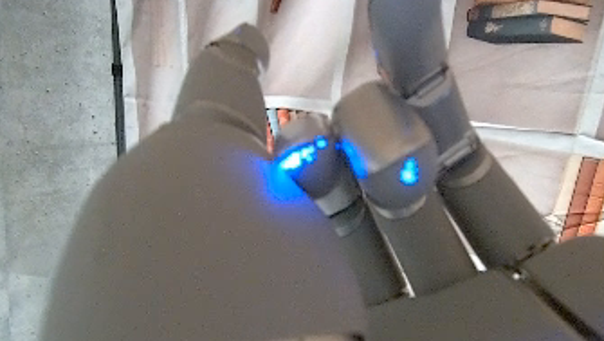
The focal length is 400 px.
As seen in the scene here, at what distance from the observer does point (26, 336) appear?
36.66 inches

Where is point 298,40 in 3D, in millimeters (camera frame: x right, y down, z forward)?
(-2, -180, 625)

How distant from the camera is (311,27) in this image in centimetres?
61.1

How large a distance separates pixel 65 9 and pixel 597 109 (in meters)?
0.949

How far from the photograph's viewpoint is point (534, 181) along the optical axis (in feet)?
1.449

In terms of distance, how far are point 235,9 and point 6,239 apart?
64.3 centimetres

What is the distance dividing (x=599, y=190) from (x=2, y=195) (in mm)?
1014

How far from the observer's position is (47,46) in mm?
864

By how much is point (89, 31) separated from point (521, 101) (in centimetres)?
87.4

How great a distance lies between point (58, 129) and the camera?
0.916 m

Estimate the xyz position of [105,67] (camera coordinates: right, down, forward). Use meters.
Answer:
(-0.444, -0.212, 0.968)

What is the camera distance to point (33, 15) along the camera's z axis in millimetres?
834

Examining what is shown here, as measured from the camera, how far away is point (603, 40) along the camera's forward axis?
1.277 ft

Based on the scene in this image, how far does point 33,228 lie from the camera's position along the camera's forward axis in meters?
0.910

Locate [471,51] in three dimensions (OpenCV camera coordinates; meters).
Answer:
(0.203, -0.129, 0.472)

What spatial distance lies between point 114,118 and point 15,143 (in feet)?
0.697

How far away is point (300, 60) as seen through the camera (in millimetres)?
631

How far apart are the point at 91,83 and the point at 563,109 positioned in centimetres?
92.9
